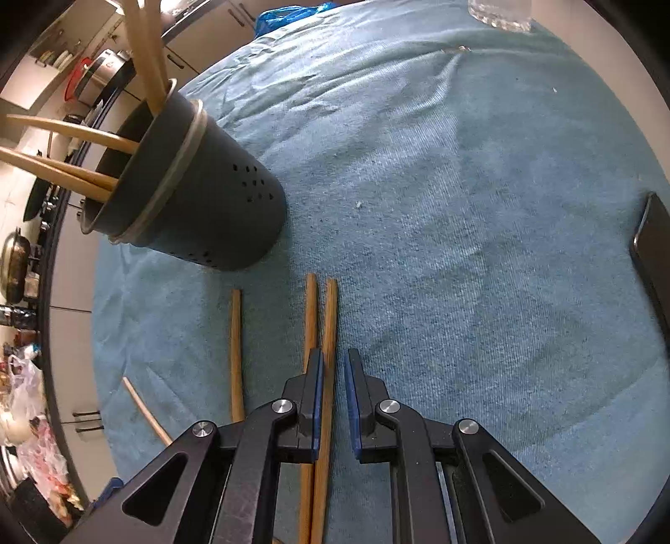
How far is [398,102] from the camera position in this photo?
13.8 cm

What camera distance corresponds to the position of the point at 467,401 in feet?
0.340

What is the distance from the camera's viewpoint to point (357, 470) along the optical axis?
0.380 ft

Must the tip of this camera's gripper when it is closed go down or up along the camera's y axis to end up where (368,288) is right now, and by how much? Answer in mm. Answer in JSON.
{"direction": "up", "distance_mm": 37}

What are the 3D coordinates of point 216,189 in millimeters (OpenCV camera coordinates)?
(-50, -44, 100)

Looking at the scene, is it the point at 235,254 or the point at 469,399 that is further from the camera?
the point at 235,254

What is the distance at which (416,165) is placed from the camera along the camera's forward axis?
129 millimetres

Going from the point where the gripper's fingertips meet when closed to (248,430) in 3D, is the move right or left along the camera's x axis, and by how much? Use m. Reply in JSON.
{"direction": "left", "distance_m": 0.026}

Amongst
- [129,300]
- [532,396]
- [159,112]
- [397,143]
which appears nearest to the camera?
[159,112]

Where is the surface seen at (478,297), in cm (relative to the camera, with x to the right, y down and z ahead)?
(7.1, 0.4, 10.9)

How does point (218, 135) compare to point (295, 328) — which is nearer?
point (218, 135)

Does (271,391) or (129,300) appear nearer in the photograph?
(271,391)

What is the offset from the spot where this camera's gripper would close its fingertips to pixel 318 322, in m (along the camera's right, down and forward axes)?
(-0.007, -0.019, 0.007)

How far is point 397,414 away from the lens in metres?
0.075

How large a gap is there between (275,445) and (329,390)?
6.5 cm

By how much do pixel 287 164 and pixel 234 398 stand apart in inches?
6.18

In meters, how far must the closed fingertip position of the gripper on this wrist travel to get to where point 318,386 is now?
0.036

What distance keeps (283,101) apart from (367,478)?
279mm

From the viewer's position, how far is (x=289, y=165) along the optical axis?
15.9 centimetres

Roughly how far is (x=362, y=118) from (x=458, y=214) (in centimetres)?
9.3

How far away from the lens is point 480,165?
11.5cm

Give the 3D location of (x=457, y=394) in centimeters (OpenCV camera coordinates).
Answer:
(6.1, 5.1, 10.6)

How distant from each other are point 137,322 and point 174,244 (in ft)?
0.527

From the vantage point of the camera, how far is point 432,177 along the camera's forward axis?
4.91 inches

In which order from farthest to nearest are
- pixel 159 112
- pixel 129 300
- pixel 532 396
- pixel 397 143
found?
pixel 129 300 > pixel 397 143 > pixel 532 396 > pixel 159 112

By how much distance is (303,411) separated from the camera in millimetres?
78
